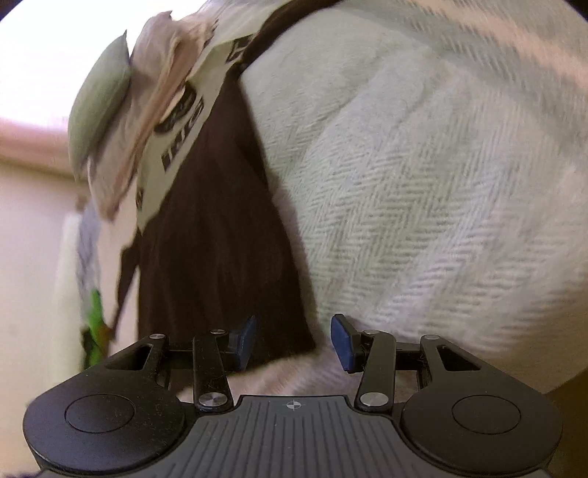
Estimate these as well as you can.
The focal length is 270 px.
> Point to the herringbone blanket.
[422, 183]
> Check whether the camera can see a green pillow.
yes
